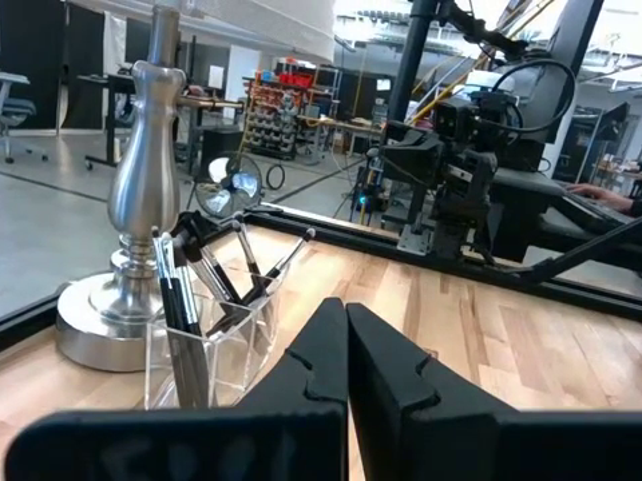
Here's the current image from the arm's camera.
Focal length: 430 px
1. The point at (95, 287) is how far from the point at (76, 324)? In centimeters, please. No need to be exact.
4
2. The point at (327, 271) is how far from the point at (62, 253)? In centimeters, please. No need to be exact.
198
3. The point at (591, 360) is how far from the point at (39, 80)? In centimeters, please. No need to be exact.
421
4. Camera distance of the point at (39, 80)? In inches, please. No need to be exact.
136
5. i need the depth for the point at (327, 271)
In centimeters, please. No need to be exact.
49
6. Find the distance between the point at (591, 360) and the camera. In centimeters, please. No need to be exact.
41
